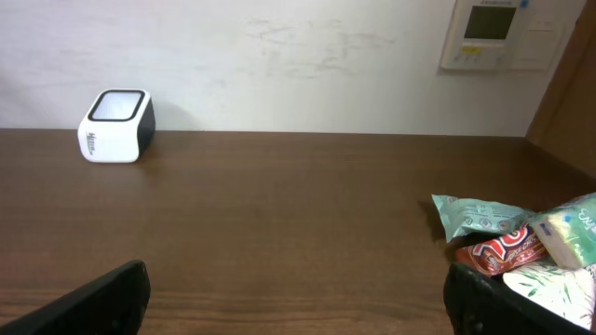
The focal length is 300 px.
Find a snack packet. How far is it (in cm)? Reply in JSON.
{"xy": [499, 255], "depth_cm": 29.0}
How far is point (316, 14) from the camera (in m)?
0.53
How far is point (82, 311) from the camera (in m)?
0.07
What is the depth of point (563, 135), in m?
0.58
